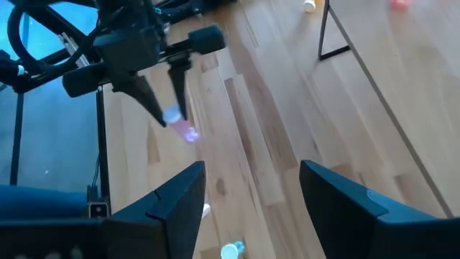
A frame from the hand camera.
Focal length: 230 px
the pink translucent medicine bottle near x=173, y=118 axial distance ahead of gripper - 20.9 centimeters.
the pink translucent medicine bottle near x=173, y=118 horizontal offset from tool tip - Left 9.5 centimeters.
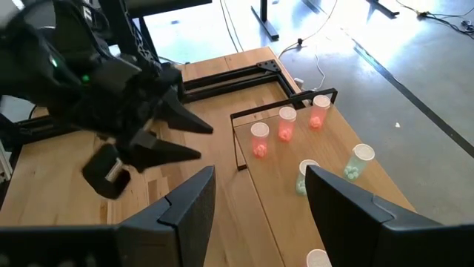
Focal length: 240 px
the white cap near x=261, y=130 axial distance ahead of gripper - 25.7 centimeters.
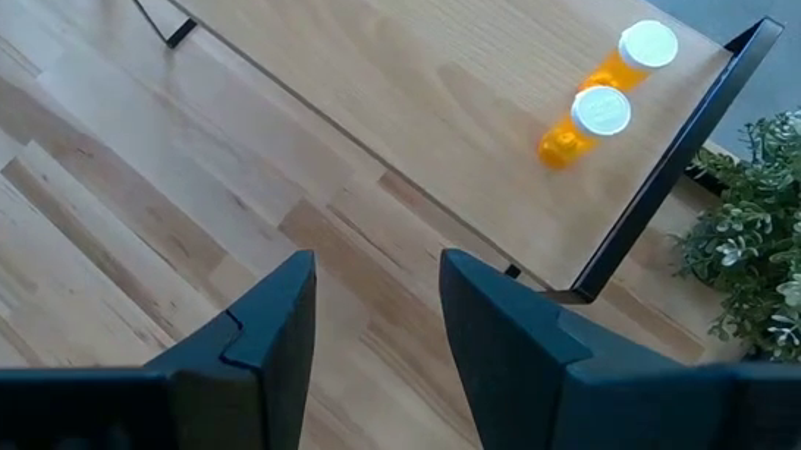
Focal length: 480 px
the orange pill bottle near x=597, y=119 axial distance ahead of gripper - 13.3 centimeters.
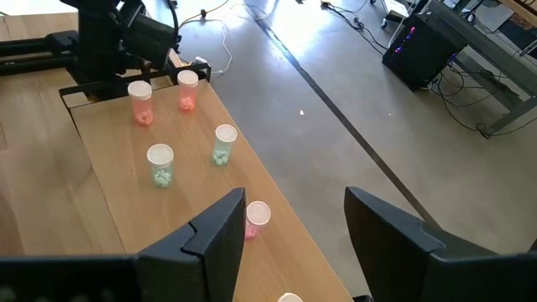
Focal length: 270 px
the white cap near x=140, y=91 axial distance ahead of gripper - 24.0 centimeters.
